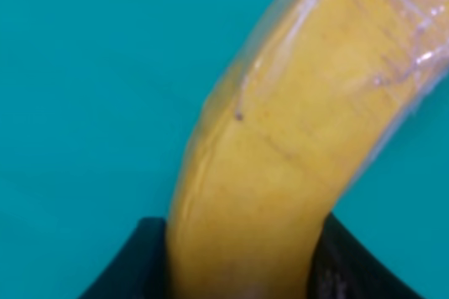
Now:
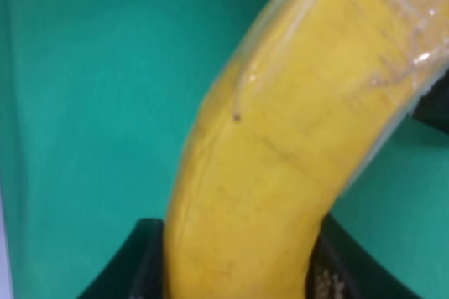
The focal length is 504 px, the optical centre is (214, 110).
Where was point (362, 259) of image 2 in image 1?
on the gripper
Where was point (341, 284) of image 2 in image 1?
on the gripper
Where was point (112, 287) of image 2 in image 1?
on the gripper
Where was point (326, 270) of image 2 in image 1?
on the gripper
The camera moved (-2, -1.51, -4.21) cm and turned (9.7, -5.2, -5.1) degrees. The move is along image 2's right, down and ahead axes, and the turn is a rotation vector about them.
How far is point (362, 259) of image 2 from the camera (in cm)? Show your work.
In image 1: it moves with the camera, so can't triangulate
Depth ≈ 9.3 cm
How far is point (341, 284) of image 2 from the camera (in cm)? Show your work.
In image 1: it moves with the camera, so can't triangulate
Depth ≈ 9.1 cm
